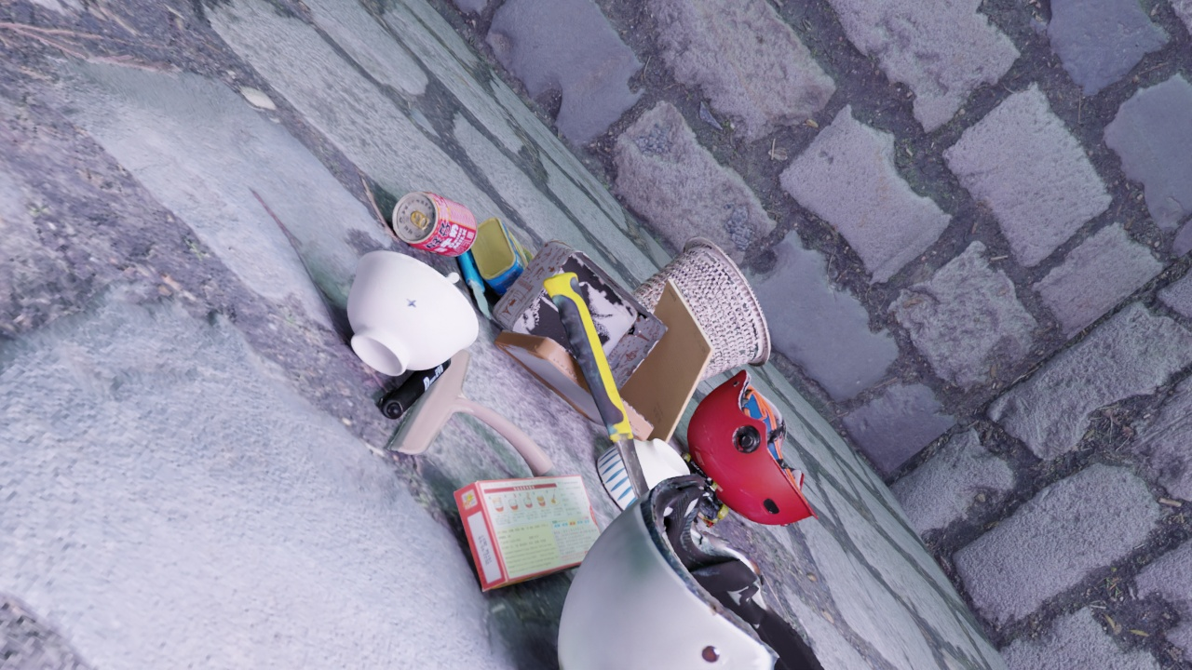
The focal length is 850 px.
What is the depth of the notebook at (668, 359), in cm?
107.8
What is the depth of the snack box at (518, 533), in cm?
68.6
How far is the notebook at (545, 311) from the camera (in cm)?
121.3
